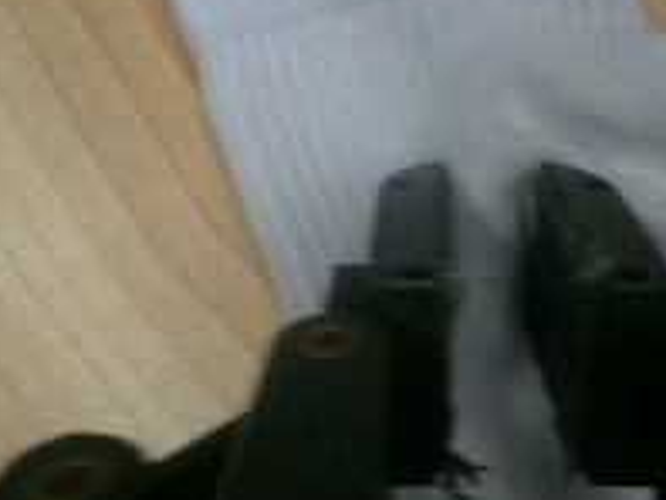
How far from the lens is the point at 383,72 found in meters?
0.10

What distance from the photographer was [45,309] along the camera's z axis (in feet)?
0.39

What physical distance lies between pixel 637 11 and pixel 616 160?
0.03 m

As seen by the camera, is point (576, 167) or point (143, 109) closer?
point (576, 167)

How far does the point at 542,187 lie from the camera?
0.297 feet

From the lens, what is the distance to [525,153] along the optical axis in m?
0.10

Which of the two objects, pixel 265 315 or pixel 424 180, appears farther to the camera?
pixel 265 315

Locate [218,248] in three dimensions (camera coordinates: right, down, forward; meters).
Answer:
(-0.017, 0.000, 0.117)

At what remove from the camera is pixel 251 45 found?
0.12 metres

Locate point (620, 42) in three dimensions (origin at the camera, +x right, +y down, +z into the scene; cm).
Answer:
(3.9, -2.8, 9.5)

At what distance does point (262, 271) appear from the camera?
0.380 feet

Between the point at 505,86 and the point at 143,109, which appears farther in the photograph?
the point at 143,109

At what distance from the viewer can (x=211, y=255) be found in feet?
0.38

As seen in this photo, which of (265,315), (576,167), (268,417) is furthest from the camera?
(265,315)

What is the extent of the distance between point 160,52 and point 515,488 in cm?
8.4

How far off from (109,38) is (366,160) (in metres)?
0.05

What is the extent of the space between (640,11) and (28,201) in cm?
9.9

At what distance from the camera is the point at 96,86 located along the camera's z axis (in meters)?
0.12

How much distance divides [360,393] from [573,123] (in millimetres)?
52

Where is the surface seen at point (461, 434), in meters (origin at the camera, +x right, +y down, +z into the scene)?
(0.016, 0.023, 0.093)

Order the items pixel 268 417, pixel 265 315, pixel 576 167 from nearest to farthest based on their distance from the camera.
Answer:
pixel 268 417 → pixel 576 167 → pixel 265 315

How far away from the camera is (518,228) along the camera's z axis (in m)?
0.10

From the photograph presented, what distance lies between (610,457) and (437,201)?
0.113 feet
